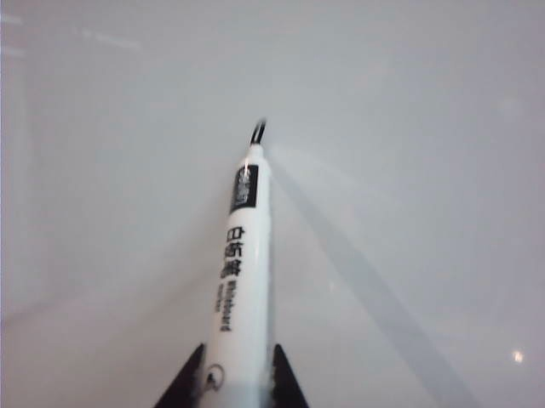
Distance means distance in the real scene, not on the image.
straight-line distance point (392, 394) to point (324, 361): 3.1 centimetres.
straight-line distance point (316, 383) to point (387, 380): 3.3 centimetres.
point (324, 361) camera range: 17.6 centimetres.
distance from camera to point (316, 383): 17.9 centimetres.
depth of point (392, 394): 16.6 centimetres.
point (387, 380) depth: 16.6 centimetres.
